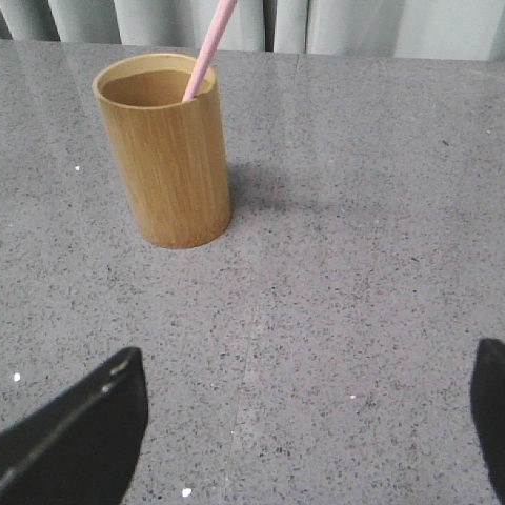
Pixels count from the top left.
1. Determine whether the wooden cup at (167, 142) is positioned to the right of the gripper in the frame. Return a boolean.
False
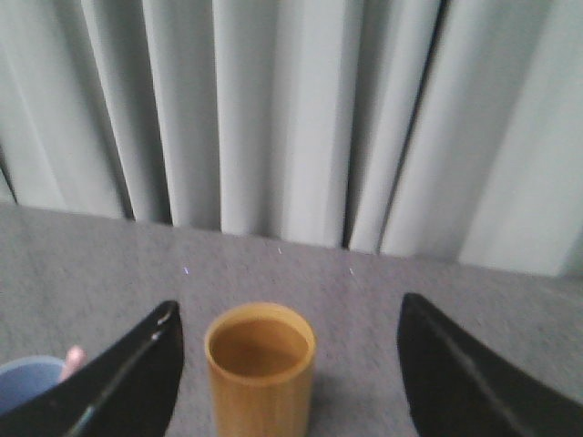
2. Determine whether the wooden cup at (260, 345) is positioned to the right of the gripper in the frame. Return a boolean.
False
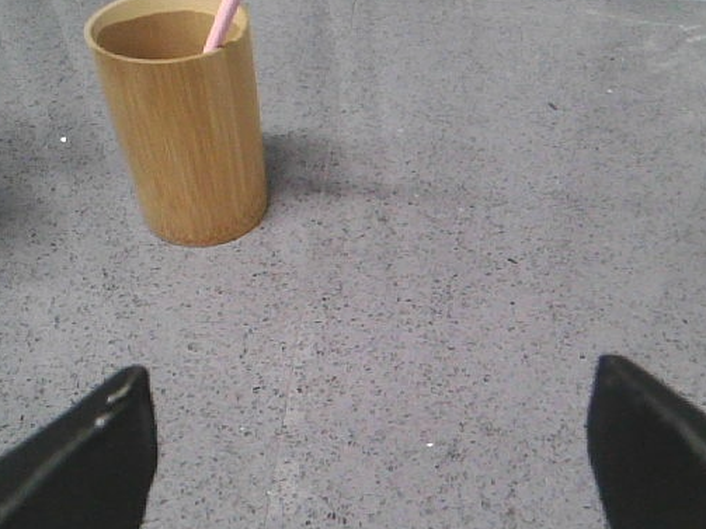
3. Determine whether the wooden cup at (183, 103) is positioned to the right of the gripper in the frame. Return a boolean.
False
